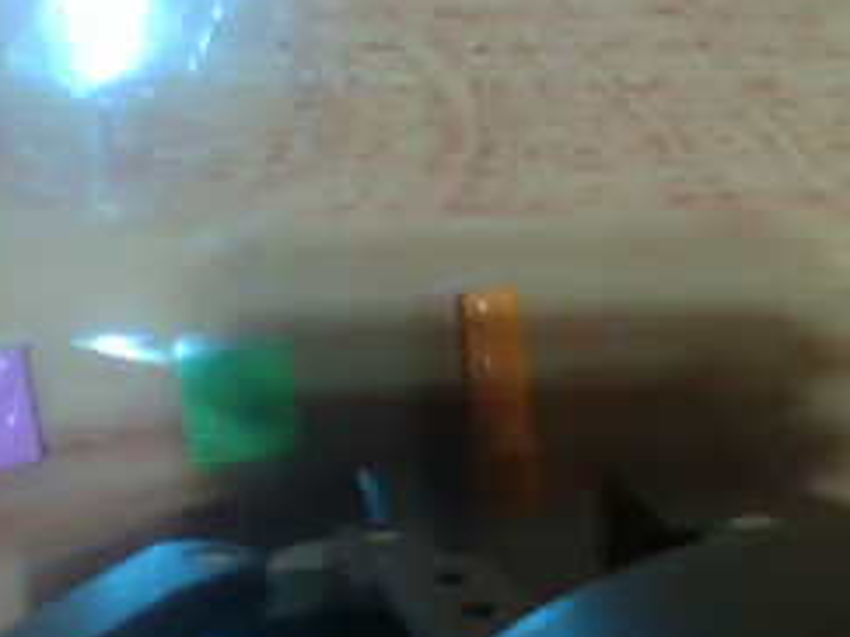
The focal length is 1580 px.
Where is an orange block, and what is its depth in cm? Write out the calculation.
Position in the image: (494, 390)
Opposite edges: (487, 290), (511, 517)
Apparent size = sqrt((511 - 487)^2 + (517 - 290)^2) = 228 px
Actual size: about 3.5 cm
Distance = focal length * actual size / apparent size = 1580 * 3.5 / 228 = 24.3 cm
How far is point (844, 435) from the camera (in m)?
0.24
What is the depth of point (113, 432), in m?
0.23
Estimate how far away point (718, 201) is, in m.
0.24
